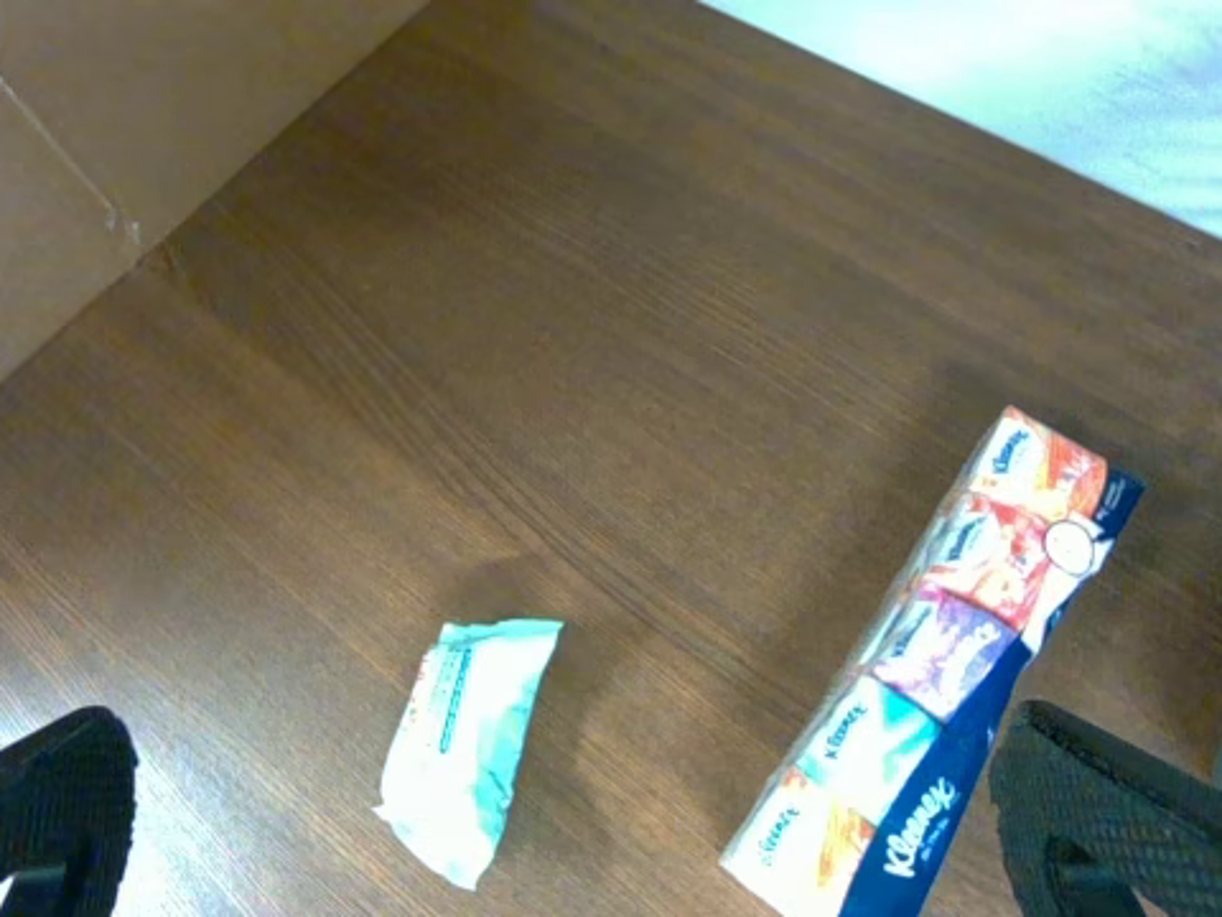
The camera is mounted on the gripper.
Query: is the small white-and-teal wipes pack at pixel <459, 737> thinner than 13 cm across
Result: yes
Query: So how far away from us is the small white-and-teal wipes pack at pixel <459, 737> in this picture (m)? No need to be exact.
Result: approximately 0.39 m
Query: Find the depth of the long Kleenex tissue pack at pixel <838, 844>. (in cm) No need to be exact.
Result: approximately 35 cm
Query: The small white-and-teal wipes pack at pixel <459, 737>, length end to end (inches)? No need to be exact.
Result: approximately 4 in
